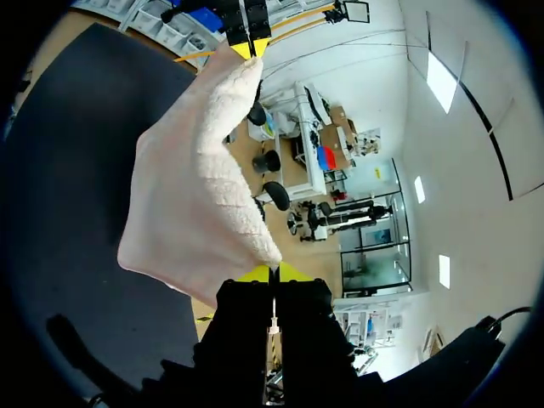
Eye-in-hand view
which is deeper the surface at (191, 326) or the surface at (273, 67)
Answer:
The surface at (273, 67)
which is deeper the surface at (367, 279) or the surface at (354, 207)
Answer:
The surface at (367, 279)
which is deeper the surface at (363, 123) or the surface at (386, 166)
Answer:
The surface at (386, 166)
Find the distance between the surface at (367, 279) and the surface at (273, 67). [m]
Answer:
About 4.63 metres
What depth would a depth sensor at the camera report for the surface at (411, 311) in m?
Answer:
About 2.19 metres
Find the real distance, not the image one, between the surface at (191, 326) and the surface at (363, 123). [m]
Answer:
About 3.43 metres
